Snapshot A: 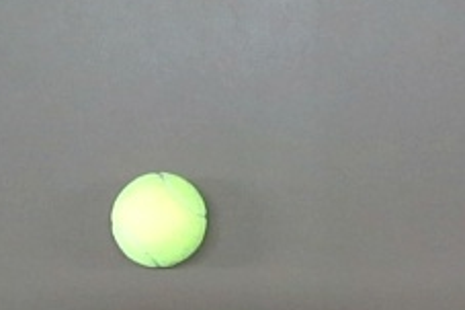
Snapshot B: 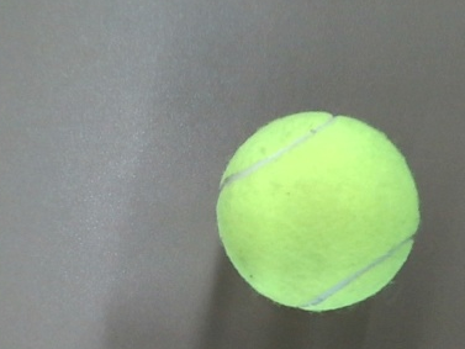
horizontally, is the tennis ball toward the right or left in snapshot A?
left
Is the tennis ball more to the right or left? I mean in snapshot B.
right
